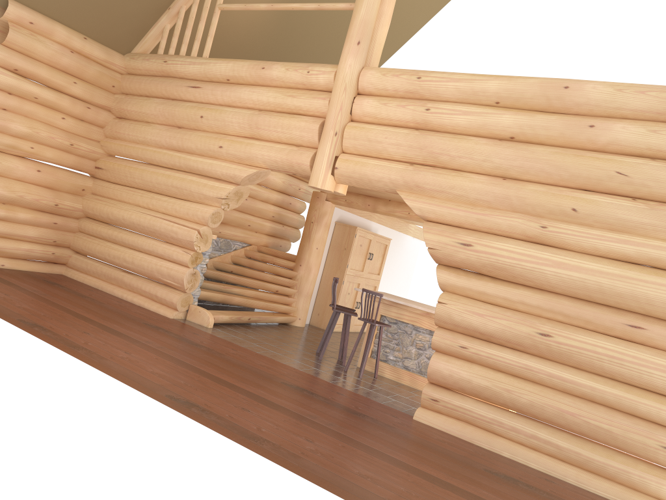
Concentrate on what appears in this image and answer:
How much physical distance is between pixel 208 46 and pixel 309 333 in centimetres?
582

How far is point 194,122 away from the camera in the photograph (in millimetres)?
9987

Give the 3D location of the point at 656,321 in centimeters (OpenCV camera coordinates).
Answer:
(347, 76, 618)

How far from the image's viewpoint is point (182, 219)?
10003 mm

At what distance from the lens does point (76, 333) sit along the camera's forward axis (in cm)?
704

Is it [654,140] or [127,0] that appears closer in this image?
[654,140]

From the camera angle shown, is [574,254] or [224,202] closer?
[574,254]

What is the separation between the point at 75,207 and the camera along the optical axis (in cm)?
1094

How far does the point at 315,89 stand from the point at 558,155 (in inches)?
152

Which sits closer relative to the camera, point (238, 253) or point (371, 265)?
point (238, 253)

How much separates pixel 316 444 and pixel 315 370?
10.4 ft

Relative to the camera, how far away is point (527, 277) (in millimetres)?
6773

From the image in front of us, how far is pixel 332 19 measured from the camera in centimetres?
1311

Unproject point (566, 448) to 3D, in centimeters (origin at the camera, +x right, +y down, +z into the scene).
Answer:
(256, 218, 632)

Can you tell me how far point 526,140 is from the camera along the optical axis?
23.5 feet

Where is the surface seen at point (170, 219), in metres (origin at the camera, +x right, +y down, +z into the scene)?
(-2.80, -0.53, 9.94)

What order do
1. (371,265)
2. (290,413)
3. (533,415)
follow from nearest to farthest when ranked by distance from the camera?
(290,413)
(533,415)
(371,265)

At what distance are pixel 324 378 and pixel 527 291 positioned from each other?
303 centimetres

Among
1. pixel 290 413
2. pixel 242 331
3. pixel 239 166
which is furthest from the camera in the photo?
pixel 242 331

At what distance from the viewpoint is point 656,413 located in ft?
19.5

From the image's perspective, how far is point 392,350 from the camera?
30.9 feet

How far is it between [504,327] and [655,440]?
1.88 metres

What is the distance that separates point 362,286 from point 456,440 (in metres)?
7.07
